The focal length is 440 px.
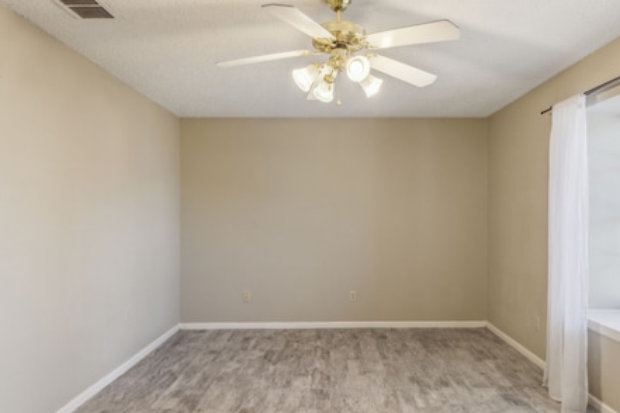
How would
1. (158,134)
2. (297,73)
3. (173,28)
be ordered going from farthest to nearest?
1. (158,134)
2. (173,28)
3. (297,73)

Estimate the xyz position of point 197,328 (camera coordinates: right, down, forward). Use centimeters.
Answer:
(-131, 144, 524)

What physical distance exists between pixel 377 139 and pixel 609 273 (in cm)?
281

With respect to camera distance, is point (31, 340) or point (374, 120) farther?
point (374, 120)

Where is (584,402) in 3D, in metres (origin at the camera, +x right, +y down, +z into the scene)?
(1.89, 1.35, 2.86)

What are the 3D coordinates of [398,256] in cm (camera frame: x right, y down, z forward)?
(108, 60, 520)

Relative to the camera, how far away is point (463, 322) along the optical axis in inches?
201

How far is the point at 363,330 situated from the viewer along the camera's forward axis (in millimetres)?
5023

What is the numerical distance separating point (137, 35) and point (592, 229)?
141 inches

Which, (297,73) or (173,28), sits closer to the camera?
(297,73)

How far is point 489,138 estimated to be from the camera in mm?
5066

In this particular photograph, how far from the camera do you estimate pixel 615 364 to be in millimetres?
2770

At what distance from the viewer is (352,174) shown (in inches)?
206

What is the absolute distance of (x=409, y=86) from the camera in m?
3.86

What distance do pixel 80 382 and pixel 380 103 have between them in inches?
141

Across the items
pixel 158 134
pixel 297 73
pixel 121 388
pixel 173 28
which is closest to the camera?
pixel 297 73

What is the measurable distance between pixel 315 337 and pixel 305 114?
253 centimetres

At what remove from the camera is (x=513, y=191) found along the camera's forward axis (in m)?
4.37

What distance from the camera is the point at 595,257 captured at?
3.28m

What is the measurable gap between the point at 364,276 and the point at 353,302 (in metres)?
0.35

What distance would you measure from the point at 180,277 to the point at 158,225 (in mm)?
882

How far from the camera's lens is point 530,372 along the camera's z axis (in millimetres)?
3629

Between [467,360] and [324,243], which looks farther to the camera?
[324,243]
